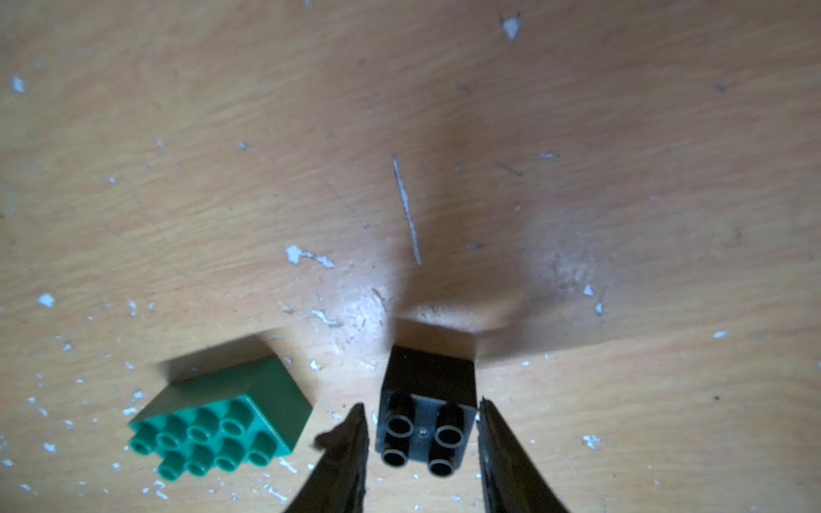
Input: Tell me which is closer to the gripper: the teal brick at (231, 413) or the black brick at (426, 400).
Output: black brick
